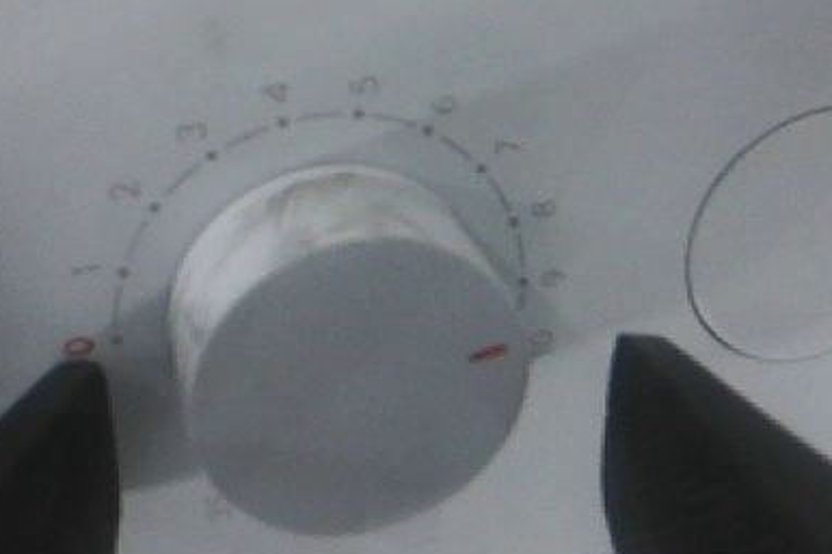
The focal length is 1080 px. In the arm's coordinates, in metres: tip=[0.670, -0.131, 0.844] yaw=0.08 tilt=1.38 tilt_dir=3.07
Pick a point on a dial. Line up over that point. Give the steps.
Dial: at (342, 360)
Going straight down, the gripper lands at: (334, 429)
Offset right in the image ≈ 0.008 m
Offset up in the image ≈ 0.011 m
Image right, in the arm's axes = (cos(yaw), sin(yaw)) = (cos(0.08), sin(0.08)) = (0.997, 0.080)
Image up, in the arm's axes = (-sin(yaw), cos(yaw)) = (-0.080, 0.997)
Move = offset right * image right + offset up * image up = 0.008 * (0.997, 0.080) + 0.011 * (-0.080, 0.997) = (0.007, 0.012) m
Target = tip + move = (0.670, -0.131) + (0.007, 0.012) = (0.677, -0.119) m
Length of the move = sqrt(0.007^2 + 0.012^2) = 0.014 m
Lined up before the move (within 0.02 m)? 0.014 < 0.02, so yes
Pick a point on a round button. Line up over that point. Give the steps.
Round button: at (817, 232)
Going straight down, the gripper lands at: (334, 429)
Offset right in the image ≈ -0.005 m (measured parallel to the ground, though from here the point appears right of the landing spot)
Offset up in the image ≈ 0.018 m
Image right, in the arm's axes = (cos(yaw), sin(yaw)) = (cos(0.08), sin(0.08)) = (0.997, 0.080)
Image up, in the arm's axes = (-sin(yaw), cos(yaw)) = (-0.080, 0.997)
Move = offset right * image right + offset up * image up = -0.005 * (0.997, 0.080) + 0.018 * (-0.080, 0.997) = (-0.006, 0.018) m
Target = tip + move = (0.670, -0.131) + (-0.006, 0.018) = (0.664, -0.113) m
Length of the move = sqrt((-0.006)^2 + 0.018^2) = 0.019 m
Lined up before the move (within 0.02 m)? 0.019 < 0.02, so yes
